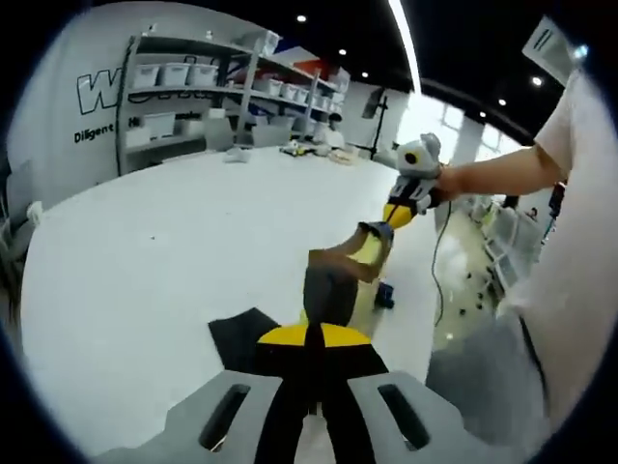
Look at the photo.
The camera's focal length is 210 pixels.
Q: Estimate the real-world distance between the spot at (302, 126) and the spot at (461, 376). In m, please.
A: 4.00 m.
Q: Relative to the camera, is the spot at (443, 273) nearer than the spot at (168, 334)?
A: No.
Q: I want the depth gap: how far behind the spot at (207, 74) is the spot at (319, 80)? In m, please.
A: 1.62 m.
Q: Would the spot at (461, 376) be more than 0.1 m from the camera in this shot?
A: Yes.
